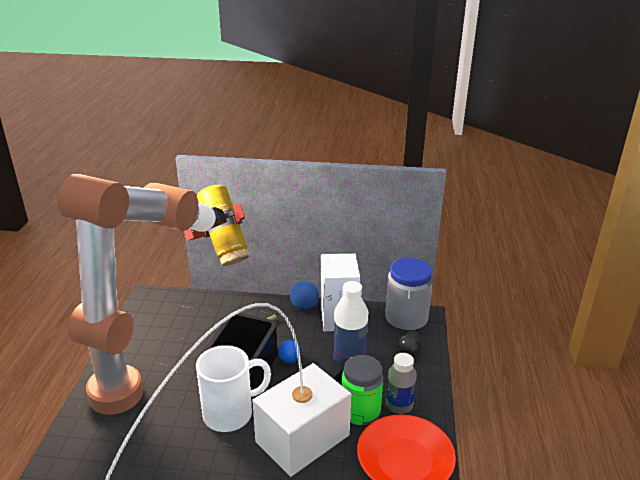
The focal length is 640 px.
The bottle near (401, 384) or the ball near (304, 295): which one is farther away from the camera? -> The ball is the farther one.
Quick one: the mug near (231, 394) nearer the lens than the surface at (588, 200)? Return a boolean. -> true
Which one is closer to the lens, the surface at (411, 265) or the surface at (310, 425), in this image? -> That would be the surface at (310, 425).
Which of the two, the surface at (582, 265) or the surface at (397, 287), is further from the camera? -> The surface at (582, 265), I'd say.
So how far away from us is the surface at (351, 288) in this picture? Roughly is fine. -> About 1035 mm.
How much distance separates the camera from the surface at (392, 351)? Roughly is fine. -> It's about 1154 mm away.
